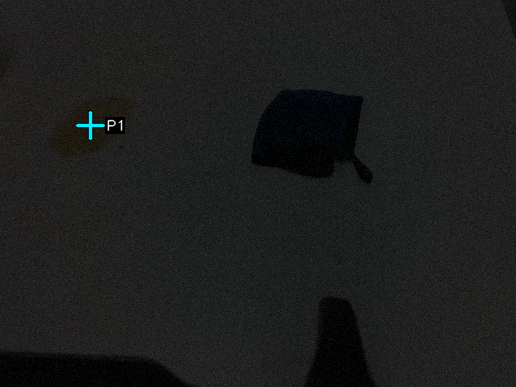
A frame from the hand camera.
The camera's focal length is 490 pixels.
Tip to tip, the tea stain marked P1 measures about 107 mm.
